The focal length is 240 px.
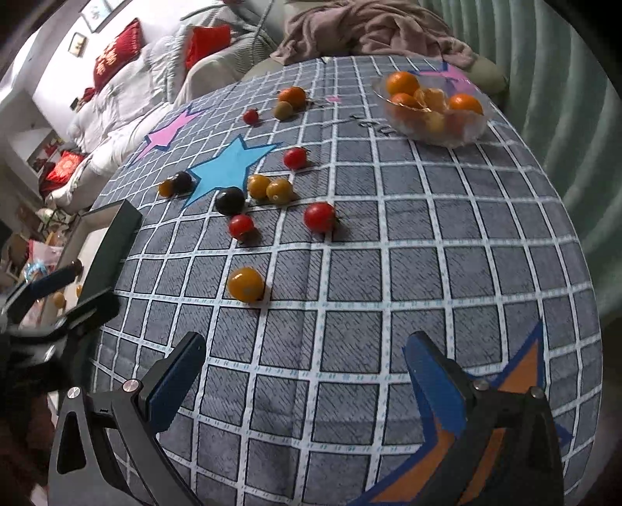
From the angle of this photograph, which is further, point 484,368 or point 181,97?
point 181,97

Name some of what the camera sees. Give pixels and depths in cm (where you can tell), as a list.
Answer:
- curtain (564, 117)
- grey checked tablecloth (350, 273): 15.2 cm
- clear bowl (439, 129)

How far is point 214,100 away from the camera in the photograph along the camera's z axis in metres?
0.420

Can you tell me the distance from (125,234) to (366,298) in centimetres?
28.9

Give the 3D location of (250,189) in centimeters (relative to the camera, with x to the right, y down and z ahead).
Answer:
(-4.8, -6.6, 19.5)

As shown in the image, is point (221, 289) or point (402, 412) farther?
point (221, 289)

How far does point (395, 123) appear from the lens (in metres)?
0.191

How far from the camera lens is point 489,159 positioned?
0.166m

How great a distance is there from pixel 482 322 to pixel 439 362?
6.9 cm

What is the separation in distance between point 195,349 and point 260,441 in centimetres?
7.3

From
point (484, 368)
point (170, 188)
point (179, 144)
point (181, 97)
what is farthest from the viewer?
point (181, 97)

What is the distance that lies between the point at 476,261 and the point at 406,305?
0.060 m

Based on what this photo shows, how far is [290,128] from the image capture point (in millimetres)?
255

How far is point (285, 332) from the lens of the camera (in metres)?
0.144

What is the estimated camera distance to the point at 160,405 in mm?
62

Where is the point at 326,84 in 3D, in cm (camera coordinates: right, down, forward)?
(3.5, -29.8, 30.9)

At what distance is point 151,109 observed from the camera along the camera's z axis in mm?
1066

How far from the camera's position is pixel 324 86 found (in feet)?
1.009
